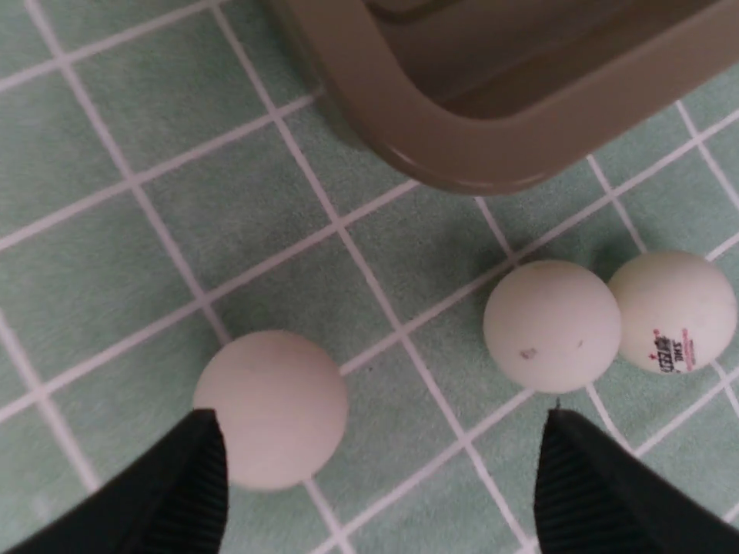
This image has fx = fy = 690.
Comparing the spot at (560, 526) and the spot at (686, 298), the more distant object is the spot at (686, 298).
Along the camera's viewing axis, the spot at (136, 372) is 20 centimeters out.
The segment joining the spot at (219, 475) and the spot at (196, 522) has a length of 1 centimeter.
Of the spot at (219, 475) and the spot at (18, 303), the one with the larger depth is the spot at (18, 303).
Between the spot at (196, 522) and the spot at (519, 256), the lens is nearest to the spot at (196, 522).
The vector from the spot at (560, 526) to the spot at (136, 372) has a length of 13 centimeters.
